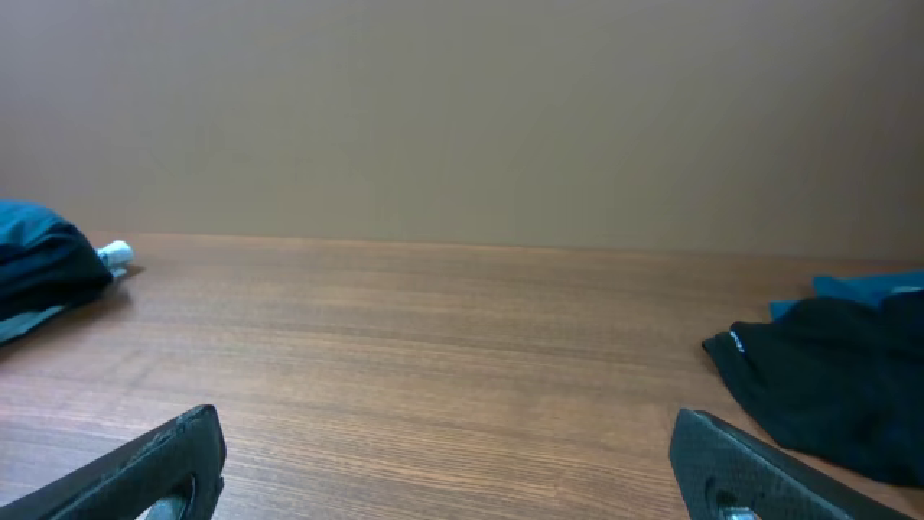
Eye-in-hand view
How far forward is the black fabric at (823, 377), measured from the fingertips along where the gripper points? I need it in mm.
211
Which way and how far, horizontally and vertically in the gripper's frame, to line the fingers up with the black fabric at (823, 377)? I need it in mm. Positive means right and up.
[+274, -156]
